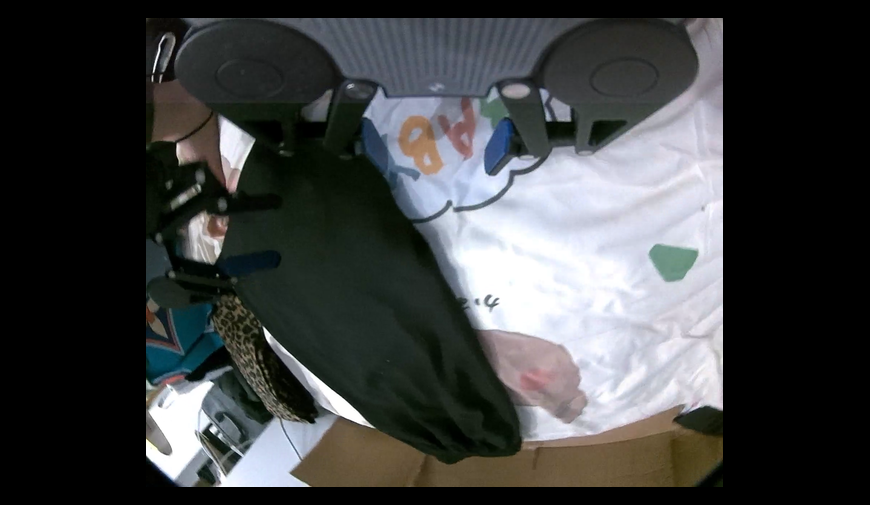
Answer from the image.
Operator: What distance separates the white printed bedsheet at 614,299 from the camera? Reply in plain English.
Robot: Close to 20.1 centimetres.
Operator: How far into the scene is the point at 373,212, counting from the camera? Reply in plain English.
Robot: The depth is 21.6 centimetres.
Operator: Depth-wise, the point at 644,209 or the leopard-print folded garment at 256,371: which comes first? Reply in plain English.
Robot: Closer: the point at 644,209
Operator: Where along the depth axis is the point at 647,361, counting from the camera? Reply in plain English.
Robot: The point at 647,361 sits about 21.1 centimetres away.
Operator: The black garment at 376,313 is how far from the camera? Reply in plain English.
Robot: The depth is 26.0 centimetres.
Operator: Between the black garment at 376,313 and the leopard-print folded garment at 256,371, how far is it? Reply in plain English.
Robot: Looks like 34.0 centimetres.
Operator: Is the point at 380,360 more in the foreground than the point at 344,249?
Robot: no
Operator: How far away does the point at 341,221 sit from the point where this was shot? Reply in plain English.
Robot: Around 22.8 centimetres.
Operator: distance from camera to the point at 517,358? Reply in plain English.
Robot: Somewhere near 25.4 centimetres.
